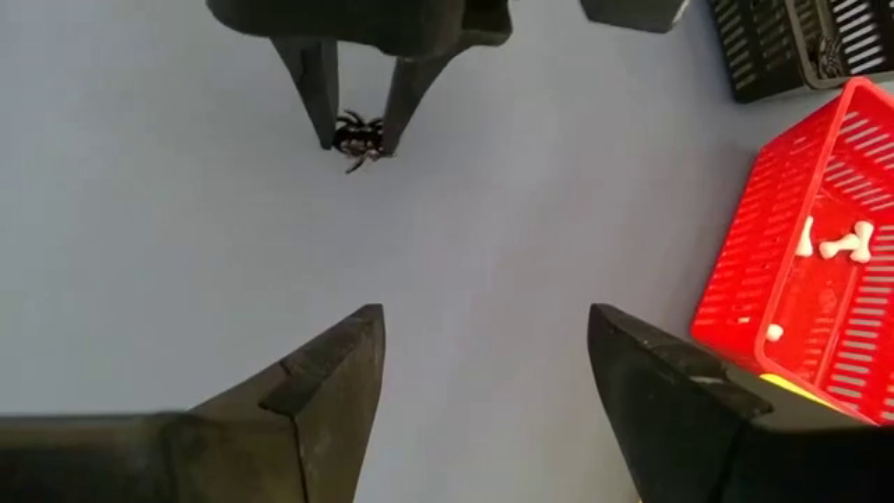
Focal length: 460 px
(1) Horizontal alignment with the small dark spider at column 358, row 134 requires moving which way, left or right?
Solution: left
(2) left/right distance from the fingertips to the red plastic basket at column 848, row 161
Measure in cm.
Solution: 21.5 cm right
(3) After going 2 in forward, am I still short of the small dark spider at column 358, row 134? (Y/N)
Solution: Y
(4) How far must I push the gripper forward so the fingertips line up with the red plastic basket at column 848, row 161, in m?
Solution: 0.159 m
